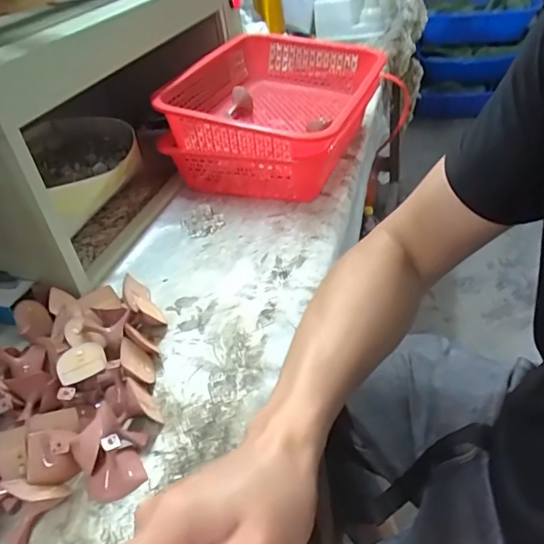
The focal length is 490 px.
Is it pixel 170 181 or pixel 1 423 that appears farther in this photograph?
pixel 170 181

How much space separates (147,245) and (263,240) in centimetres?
16.4

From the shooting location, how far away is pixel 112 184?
69.2 cm

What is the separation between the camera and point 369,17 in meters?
1.451

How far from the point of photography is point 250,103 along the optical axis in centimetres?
87.6

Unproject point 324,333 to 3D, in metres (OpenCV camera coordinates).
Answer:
(0.038, 0.045, 0.358)

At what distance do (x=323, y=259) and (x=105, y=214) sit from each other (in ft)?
1.070

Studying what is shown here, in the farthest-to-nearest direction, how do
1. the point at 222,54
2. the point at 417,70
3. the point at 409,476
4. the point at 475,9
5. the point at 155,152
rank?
the point at 475,9 > the point at 417,70 > the point at 222,54 > the point at 155,152 > the point at 409,476

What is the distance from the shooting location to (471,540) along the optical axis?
0.428 m

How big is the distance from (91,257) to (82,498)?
0.333 meters

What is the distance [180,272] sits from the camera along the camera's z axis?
64.0 cm

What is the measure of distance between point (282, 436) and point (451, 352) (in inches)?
15.02

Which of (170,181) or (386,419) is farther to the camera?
(170,181)

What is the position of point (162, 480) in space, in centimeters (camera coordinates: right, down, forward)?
(-9.2, 17.6, 41.5)

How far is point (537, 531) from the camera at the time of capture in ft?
1.216

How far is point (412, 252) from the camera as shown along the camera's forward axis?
0.409 metres

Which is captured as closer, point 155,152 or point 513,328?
point 155,152

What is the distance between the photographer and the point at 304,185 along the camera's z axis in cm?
72.5

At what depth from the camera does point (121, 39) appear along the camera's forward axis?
70.6cm

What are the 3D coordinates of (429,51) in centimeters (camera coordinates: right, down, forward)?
(75.0, -105.0, 235.3)

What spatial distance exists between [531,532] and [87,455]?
0.356 m

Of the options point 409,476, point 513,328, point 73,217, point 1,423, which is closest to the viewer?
point 1,423

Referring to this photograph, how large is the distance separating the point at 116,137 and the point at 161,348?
1.322 feet
